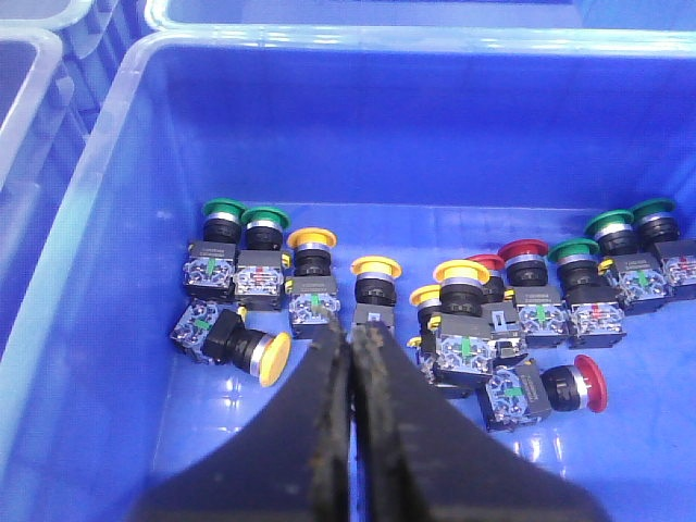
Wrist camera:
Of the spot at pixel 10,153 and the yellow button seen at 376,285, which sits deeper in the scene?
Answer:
the yellow button seen at 376,285
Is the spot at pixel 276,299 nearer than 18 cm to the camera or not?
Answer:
no
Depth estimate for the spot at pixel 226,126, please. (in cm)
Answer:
around 38.6 cm
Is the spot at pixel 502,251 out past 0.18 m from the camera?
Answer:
yes
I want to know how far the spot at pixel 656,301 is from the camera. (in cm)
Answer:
around 39.4 cm
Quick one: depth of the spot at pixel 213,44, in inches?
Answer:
around 13.2 in
